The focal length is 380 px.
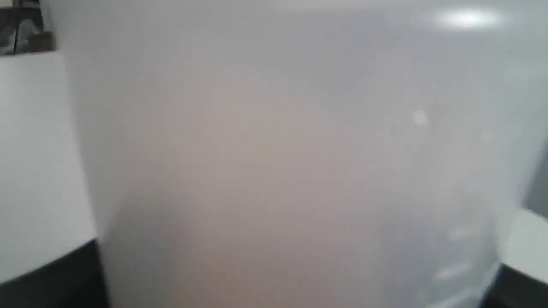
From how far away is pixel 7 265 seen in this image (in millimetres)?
256

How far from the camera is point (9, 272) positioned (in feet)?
0.826

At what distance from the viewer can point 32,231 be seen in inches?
11.36

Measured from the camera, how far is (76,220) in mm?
310
